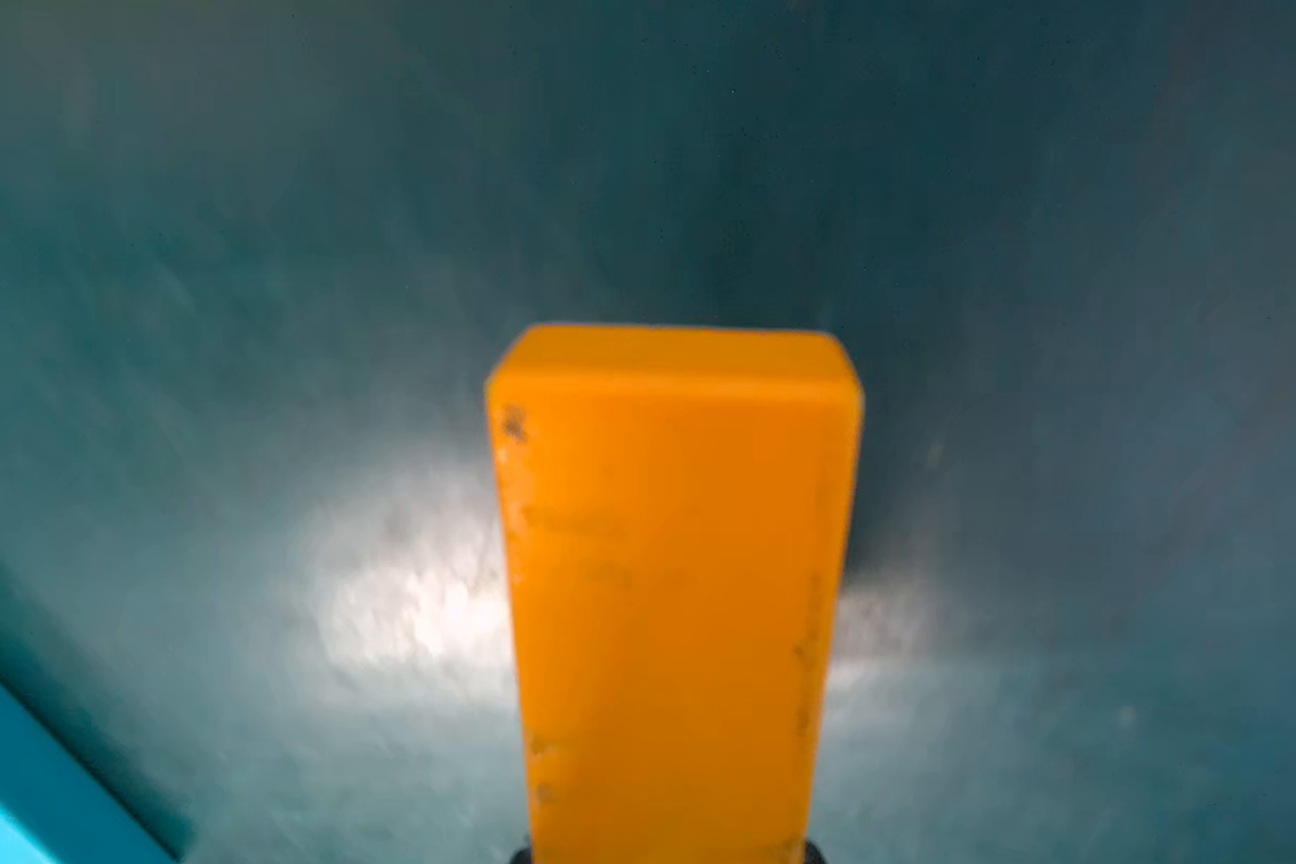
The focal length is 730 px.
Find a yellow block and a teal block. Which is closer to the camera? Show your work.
Yellow block: at (674, 444), depth ≈ 6.1 cm
Teal block: at (42, 847), depth ≈ 12.9 cm
Comparison: 6.1 < 12.9
Answer: yellow block
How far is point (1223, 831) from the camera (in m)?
0.129
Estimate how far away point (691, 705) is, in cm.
7.2
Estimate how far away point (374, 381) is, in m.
0.112
